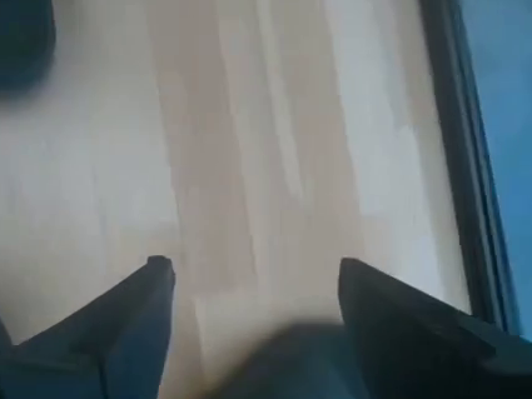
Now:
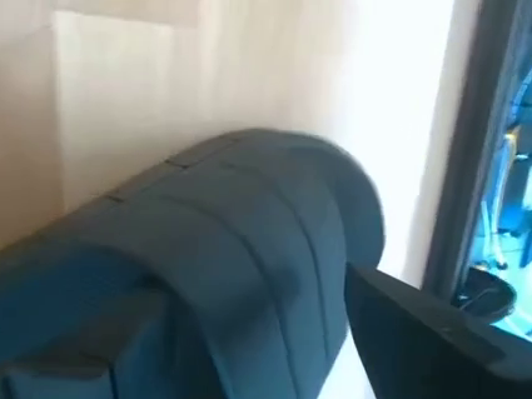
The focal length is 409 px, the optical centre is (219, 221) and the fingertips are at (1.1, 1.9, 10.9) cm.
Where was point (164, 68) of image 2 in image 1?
[242, 306]
